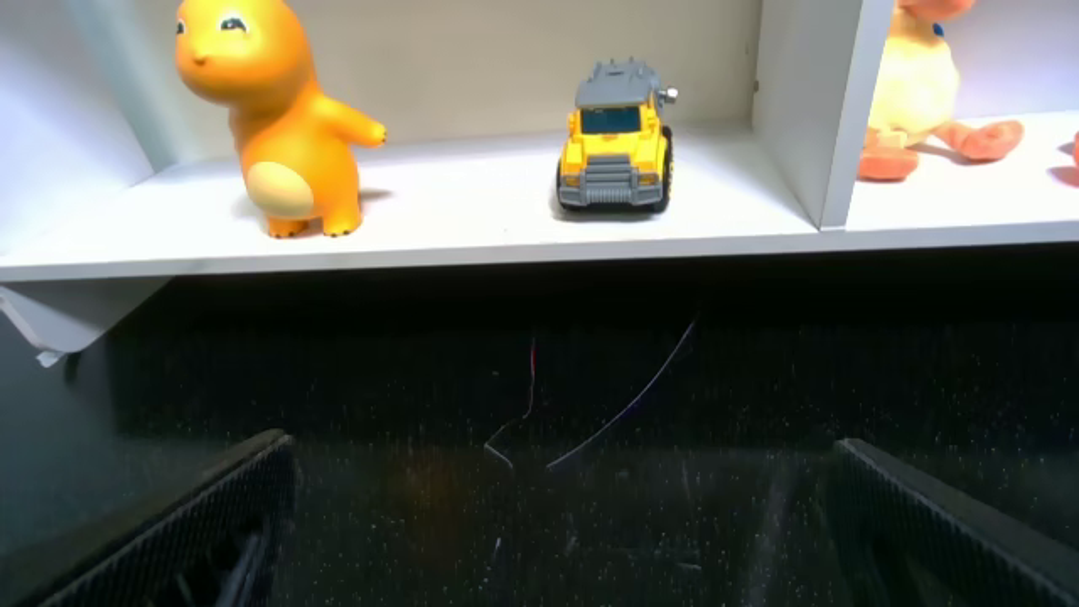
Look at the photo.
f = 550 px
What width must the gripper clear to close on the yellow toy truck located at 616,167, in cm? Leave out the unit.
5.7
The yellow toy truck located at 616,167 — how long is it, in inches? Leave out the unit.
3.2
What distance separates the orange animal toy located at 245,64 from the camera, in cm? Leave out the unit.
27.3
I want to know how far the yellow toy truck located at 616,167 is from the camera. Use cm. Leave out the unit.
28.5
